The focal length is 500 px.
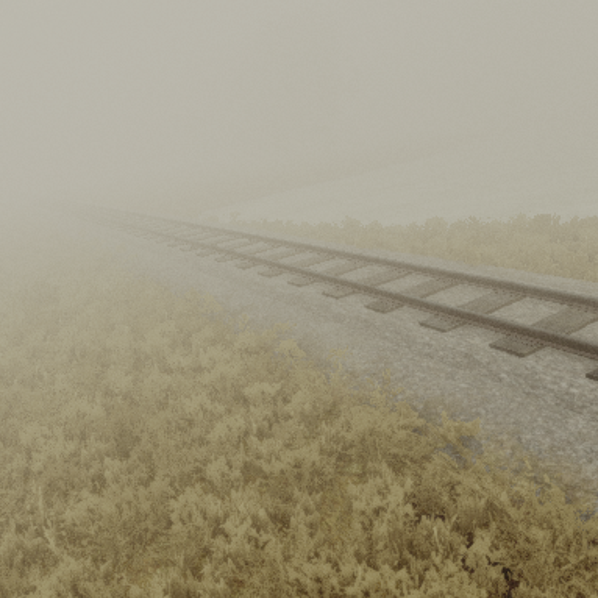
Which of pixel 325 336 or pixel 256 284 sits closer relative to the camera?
pixel 325 336

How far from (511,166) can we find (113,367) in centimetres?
3440

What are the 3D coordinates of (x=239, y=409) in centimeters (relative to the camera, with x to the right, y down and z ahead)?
(-82, 144, 674)

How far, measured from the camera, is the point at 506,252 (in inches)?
518

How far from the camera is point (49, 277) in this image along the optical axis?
15.6 meters

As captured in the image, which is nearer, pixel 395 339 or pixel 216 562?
pixel 216 562

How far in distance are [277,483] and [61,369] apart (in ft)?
17.0

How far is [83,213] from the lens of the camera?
2858 cm

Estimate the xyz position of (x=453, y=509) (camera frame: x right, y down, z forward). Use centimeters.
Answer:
(143, 199, 531)

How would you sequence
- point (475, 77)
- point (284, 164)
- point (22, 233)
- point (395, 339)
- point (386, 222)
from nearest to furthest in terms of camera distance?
point (395, 339) < point (386, 222) < point (22, 233) < point (284, 164) < point (475, 77)

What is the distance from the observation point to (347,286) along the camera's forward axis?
34.2ft

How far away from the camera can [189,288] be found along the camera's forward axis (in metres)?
12.6

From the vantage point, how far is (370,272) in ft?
37.9

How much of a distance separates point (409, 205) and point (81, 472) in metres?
22.0

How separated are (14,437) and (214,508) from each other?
3.79 meters

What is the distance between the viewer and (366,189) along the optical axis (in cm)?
3264

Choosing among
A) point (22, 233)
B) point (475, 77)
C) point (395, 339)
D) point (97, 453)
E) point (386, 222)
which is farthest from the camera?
point (475, 77)
